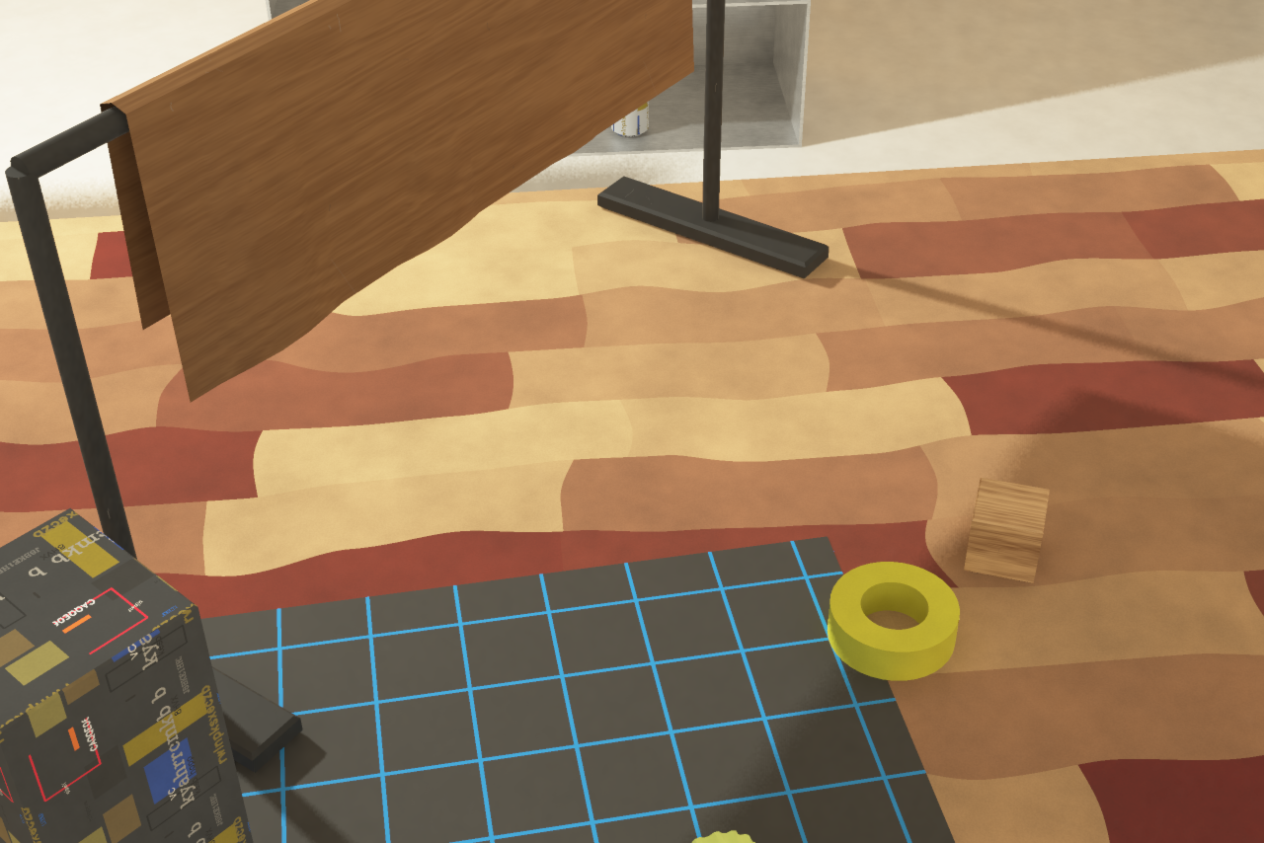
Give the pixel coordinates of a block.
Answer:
(1006, 530)

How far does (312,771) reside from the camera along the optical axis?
72.8 centimetres

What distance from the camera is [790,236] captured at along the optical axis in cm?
105.5

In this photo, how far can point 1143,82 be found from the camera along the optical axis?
111.83 inches

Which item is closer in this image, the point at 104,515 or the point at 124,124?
the point at 124,124

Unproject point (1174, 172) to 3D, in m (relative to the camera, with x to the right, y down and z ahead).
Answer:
(0.375, -0.172, 1.142)

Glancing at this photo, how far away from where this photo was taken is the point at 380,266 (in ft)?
2.581

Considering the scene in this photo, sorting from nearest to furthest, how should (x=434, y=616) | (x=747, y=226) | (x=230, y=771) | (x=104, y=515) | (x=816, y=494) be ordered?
(x=230, y=771)
(x=104, y=515)
(x=434, y=616)
(x=816, y=494)
(x=747, y=226)

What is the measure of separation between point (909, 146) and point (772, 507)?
1.903m

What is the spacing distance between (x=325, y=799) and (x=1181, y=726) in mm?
383

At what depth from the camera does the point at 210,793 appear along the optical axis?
0.552 metres

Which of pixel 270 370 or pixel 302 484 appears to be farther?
pixel 270 370

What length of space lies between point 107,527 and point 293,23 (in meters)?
0.228

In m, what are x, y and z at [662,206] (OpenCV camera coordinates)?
(0.020, -0.141, 1.086)

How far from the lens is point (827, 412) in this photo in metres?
0.930

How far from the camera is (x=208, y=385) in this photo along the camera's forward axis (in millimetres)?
718

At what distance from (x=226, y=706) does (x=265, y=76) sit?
279 millimetres

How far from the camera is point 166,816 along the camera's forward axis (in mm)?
539
